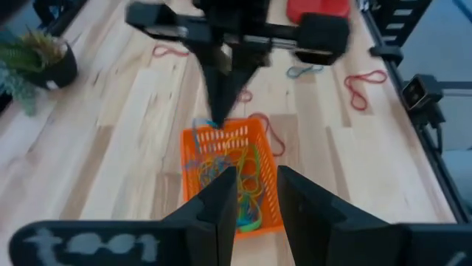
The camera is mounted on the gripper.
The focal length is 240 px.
[INFO] the black frame rail in-plane gripper correction (centimeters; positive means left and down): -28.2, 14.3
[INFO] the black frame rail forward separation from the jaw tips along the tool axis (centimeters): 16.4
